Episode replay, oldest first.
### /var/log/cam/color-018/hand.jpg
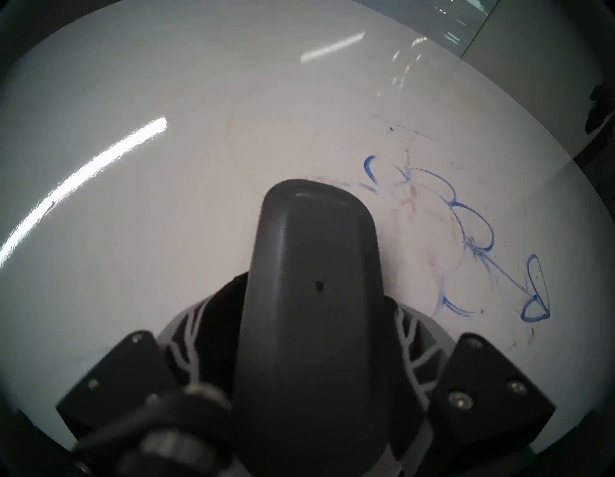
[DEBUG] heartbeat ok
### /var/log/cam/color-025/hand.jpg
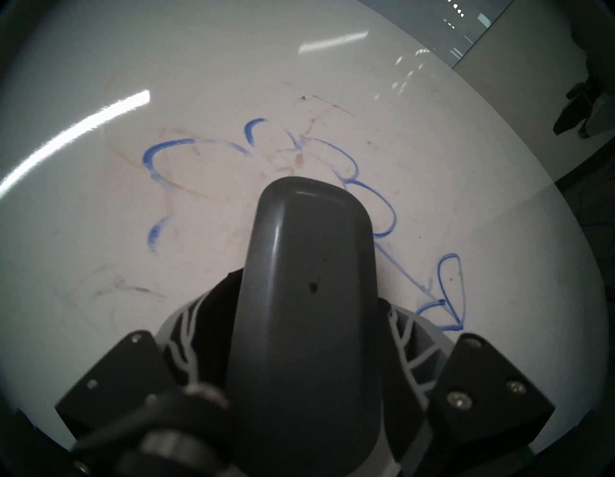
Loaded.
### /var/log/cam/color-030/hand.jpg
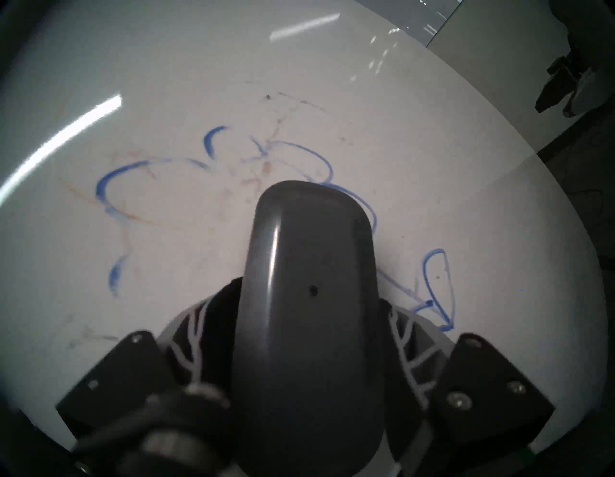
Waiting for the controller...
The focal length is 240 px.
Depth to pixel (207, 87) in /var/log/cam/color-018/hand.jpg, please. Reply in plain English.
The depth is 6.8 inches.
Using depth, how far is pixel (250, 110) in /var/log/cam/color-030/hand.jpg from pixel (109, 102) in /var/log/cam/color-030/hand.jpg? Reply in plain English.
About 3.8 inches, straight-line.
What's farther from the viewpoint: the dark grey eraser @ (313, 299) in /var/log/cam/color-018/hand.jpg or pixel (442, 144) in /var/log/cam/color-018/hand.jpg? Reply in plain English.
Looks like pixel (442, 144) in /var/log/cam/color-018/hand.jpg.
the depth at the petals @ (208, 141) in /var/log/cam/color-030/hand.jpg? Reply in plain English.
5.5 inches from the camera.
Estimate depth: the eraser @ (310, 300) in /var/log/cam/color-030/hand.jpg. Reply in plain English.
Close to 3.4 inches.
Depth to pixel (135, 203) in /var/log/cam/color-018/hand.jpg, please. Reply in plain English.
Looks like 4.4 inches.
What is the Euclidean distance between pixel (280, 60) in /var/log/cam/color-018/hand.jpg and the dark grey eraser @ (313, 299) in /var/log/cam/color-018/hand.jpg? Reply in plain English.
That's roughly 9.9 inches.
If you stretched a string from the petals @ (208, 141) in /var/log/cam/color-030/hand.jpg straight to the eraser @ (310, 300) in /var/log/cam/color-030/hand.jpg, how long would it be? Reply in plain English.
Around 4.6 inches, point to point.
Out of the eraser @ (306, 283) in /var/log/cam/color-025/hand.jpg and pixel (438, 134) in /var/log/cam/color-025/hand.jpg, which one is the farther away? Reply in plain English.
It would be pixel (438, 134) in /var/log/cam/color-025/hand.jpg.
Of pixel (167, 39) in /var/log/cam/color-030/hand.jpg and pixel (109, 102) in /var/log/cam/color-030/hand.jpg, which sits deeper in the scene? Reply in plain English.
That would be pixel (167, 39) in /var/log/cam/color-030/hand.jpg.
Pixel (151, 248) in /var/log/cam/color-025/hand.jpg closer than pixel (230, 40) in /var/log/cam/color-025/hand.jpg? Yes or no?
Yes
